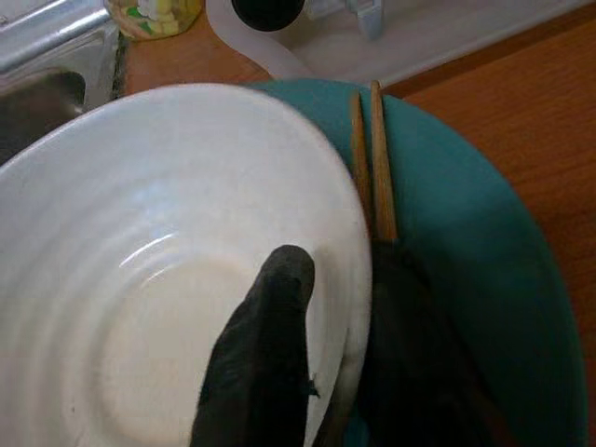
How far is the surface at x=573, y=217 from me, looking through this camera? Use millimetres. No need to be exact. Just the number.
137

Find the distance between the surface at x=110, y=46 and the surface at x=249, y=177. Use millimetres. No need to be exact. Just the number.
321

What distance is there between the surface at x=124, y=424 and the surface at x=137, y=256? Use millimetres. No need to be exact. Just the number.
63

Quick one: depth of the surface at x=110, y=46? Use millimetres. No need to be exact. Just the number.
361

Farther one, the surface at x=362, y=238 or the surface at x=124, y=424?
surface at x=124, y=424

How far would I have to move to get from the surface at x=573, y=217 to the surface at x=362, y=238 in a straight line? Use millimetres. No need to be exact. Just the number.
105

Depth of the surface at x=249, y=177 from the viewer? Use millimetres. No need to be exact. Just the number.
133

